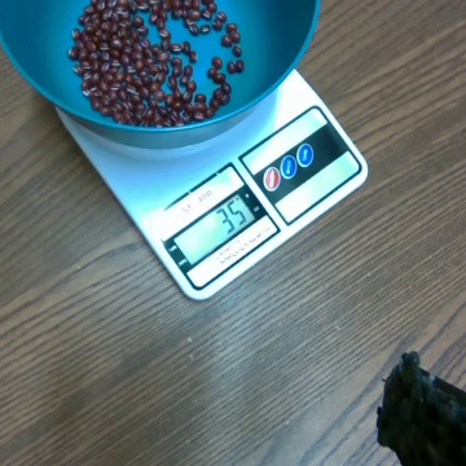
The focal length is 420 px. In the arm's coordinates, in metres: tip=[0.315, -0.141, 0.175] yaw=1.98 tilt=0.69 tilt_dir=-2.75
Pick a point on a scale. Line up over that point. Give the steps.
Scale: at (220, 198)
Going straight down, the gripper lands at: (185, 350)
Error right in the picture ≈ 0.022 m
Error up in the picture ≈ 0.096 m
Picture right, in the arm's axes = (cos(yaw), sin(yaw)) = (cos(1.98), sin(1.98)) = (-0.398, 0.917)
Picture up, in the arm's axes = (-sin(yaw), cos(yaw)) = (-0.917, -0.398)
Move = error right * picture right + error up * picture up = 0.022 * (-0.398, 0.917) + 0.096 * (-0.917, -0.398) = (-0.097, -0.018) m
New position = tip + move = (0.315, -0.141) + (-0.097, -0.018) = (0.218, -0.159) m
Distance to move = sqrt((-0.097)^2 + (-0.018)^2) = 0.099 m
Lined up before the move (within 0.02 m)? 0.099 >= 0.02, so no
